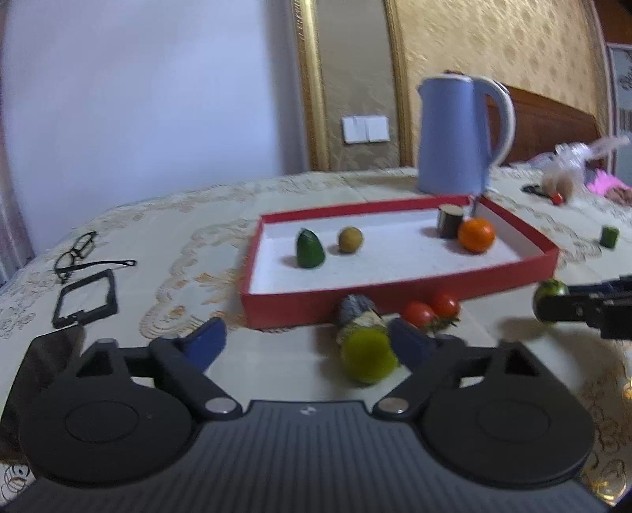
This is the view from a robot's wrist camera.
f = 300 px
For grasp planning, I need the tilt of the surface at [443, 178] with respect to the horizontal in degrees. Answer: 87
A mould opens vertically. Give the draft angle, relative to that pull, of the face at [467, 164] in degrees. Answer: 5
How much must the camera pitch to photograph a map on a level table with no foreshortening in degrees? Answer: 63
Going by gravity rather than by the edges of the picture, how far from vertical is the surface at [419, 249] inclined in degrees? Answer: 88
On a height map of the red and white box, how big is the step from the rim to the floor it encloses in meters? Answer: 0.03
